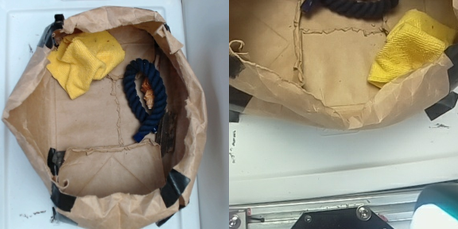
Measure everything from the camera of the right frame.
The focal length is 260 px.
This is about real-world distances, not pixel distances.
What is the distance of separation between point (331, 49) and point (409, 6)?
0.104m

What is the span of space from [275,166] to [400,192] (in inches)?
5.50

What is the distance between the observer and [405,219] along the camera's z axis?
0.289 metres

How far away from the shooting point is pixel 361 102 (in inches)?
11.64

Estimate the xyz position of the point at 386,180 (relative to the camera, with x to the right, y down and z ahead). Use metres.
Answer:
(0.047, 0.071, 0.291)

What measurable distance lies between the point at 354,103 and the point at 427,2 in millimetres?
147

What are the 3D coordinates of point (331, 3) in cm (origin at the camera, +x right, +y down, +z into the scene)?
(-1.2, -12.6, 29.6)

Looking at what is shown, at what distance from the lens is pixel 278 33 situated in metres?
0.291

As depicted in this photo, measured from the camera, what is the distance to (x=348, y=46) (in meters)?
0.302

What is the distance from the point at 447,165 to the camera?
0.984ft

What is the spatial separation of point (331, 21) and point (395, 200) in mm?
212

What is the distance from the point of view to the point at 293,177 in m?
0.281

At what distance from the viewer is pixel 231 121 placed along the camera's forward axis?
0.280 m

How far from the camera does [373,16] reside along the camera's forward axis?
308 mm

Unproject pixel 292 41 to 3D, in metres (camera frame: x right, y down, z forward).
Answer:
(-0.057, -0.082, 0.292)

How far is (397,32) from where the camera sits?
265 mm

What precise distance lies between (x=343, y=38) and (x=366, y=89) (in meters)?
0.064

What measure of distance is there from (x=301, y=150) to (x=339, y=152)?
42 mm
